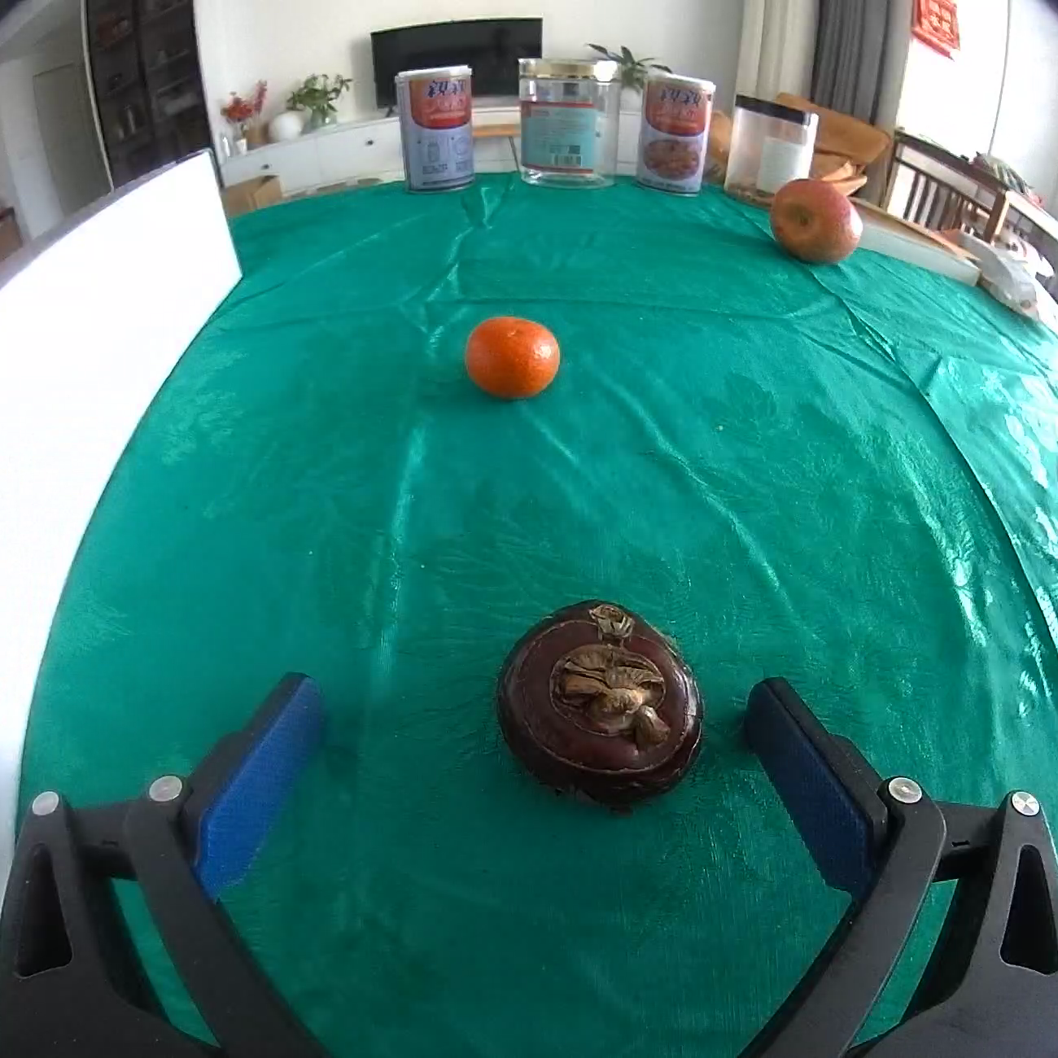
To keep the part of the box near column 257, row 192 in the shot while discarding one half, left or right, which half goes? -> right
Moving sideways, through which edge could the box near column 257, row 192 leave the frame only after the longer trip: right or left? -> right
